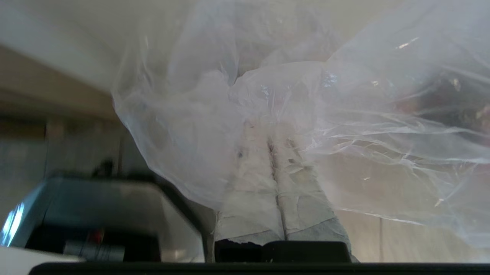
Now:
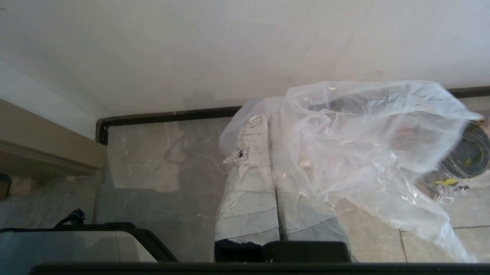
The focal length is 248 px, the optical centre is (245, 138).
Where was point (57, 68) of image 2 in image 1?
[92, 34]
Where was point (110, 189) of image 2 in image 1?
[133, 140]
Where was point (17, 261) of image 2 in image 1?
[68, 196]
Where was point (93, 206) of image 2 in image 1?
[119, 153]
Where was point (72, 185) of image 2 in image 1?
[99, 132]
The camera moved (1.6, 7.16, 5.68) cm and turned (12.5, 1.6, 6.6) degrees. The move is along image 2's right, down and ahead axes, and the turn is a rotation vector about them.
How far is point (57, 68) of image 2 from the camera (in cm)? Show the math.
In image 1: (92, 34)
Lens distortion: small
With the camera's turn undone = (92, 34) rotated by (-12.5, -1.6, -6.6) degrees = (84, 109)
Disparity in y = 109 − 68 = 41 px
Pixels from centre = 109 − 138 = -29 px
Depth = (focal length × move down − pixels from centre × move ahead) ÷ disparity = (248 × 7.16 − (-29) × 5.68) ÷ 41 = (1775.68 − (-164.72)) ÷ 41 = 1940.4 ÷ 41 = 47.3 cm
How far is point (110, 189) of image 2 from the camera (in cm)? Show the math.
In image 1: (133, 140)
Lens distortion: small
With the camera's turn undone = (133, 140) rotated by (-12.5, -1.6, -6.6) degrees = (125, 209)
Disparity in y = 209 − 189 = 20 px
Pixels from centre = 209 − 138 = 71 px
Depth = (focal length × move down − pixels from centre × move ahead) ÷ disparity = (248 × 7.16 − 71 × 5.68) ÷ 20 = (1775.68 − 403.28) ÷ 20 = 1372.4 ÷ 20 = 68.6 cm
